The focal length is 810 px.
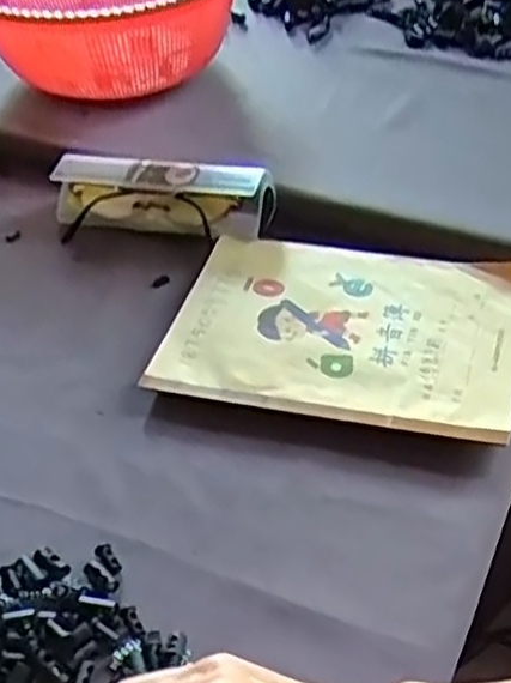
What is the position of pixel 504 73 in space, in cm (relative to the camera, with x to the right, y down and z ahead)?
(21.5, -22.7, 71.4)

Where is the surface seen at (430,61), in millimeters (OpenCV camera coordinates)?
(155, -243, 741)

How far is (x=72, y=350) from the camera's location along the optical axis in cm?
52.1

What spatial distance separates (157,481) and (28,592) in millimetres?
87

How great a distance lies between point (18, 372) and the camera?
511 mm

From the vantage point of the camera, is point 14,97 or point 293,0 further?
point 293,0

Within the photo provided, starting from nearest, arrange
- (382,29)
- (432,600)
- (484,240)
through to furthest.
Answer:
(432,600)
(484,240)
(382,29)

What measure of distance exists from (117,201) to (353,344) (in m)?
0.226

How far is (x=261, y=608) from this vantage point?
371 mm

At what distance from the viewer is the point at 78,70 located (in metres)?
0.707

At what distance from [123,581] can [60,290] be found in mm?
245

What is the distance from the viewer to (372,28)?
79.7 cm

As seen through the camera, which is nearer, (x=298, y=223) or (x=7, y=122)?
(x=298, y=223)

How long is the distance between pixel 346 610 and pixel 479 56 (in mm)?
555

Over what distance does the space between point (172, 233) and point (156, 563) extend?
269mm

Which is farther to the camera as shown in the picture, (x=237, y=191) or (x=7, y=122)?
(x=7, y=122)

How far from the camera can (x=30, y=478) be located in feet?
1.457

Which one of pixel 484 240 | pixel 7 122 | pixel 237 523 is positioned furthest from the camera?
pixel 7 122

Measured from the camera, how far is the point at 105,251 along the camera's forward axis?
0.604 m

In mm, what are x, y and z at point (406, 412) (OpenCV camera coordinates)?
(82, 39, 436)

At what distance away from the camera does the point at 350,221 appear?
1.847 ft

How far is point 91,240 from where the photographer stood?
0.614 m

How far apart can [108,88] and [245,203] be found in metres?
0.224
